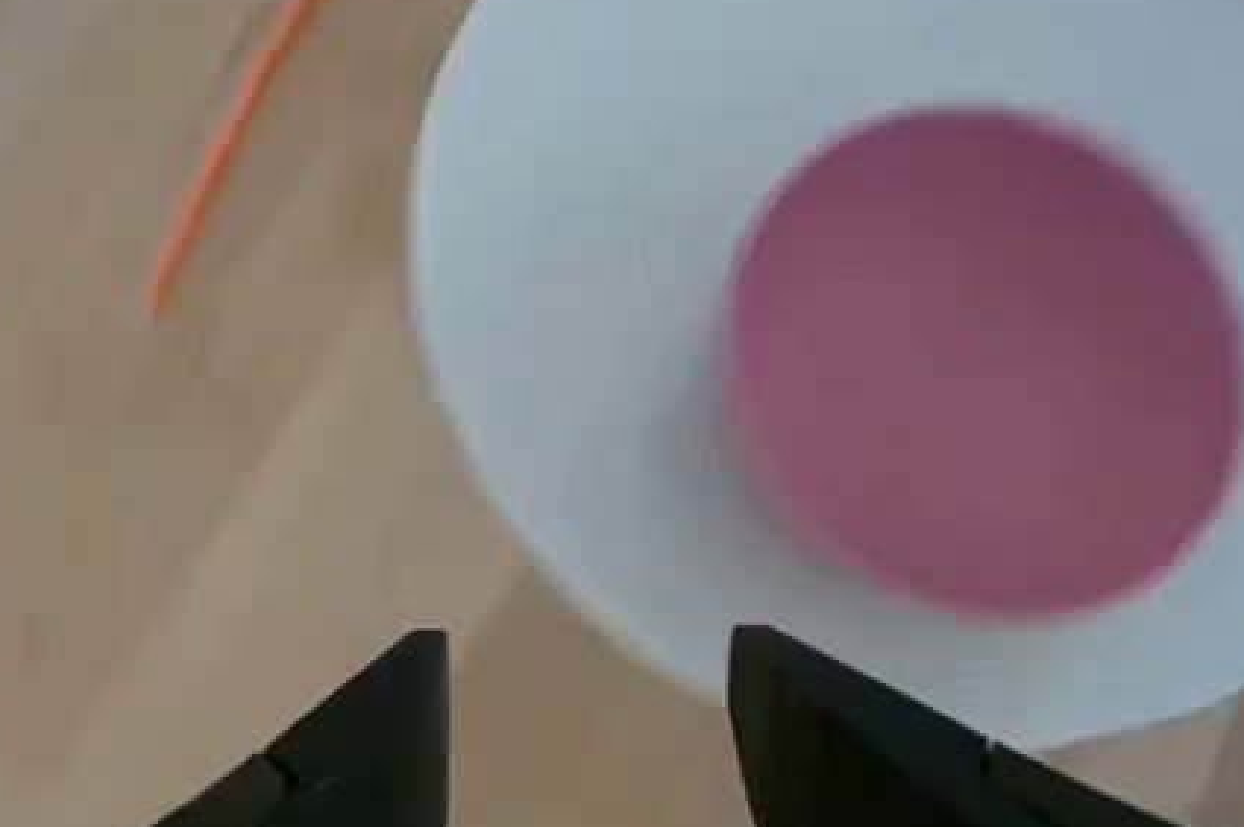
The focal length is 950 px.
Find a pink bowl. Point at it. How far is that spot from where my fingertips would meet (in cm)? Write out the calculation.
Where the fingertips would meet: at (583, 661), depth ~ 11.0 cm
Pink bowl: at (987, 350), depth ~ 31.7 cm
Forward = object depth - fingertip depth = 31.7 - 11.0 = 20.7 cm
Right of the fingertips ~ 15.5 cm
Down from the fingertips ~ -6.8 cm
Straight-line distance = sqrt(forward**2 + right**2 + down**2) = sqrt(20.7**2 + 15.5**2 + (-6.8)**2) = 26.7 cm
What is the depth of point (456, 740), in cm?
30.6
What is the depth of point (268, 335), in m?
0.325
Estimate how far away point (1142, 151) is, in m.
0.346
